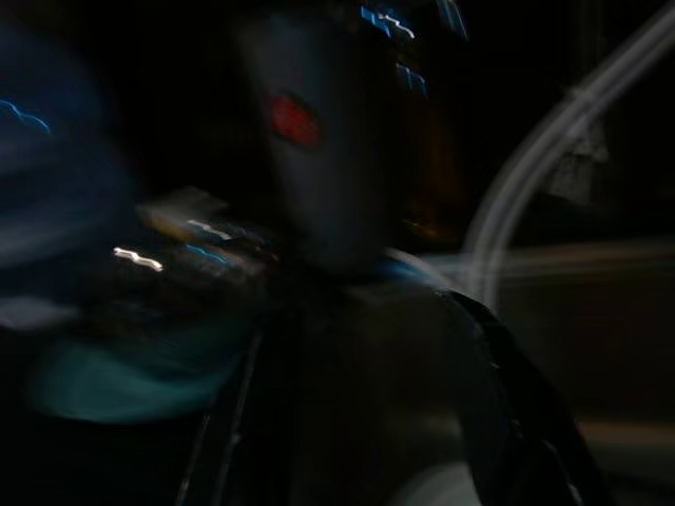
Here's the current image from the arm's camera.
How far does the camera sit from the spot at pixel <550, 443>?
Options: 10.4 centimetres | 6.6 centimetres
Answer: 6.6 centimetres
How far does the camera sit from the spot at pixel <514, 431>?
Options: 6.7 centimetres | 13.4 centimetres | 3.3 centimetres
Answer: 6.7 centimetres
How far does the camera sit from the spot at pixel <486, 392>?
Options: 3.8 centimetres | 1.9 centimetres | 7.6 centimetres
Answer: 7.6 centimetres
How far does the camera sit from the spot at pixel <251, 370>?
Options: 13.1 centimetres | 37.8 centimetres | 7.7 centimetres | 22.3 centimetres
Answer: 7.7 centimetres
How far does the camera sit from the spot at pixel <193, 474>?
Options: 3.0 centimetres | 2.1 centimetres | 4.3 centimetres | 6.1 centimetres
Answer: 6.1 centimetres
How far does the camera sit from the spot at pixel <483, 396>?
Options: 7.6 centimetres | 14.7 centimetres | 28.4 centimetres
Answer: 7.6 centimetres
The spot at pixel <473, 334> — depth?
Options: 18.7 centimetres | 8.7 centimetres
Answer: 8.7 centimetres
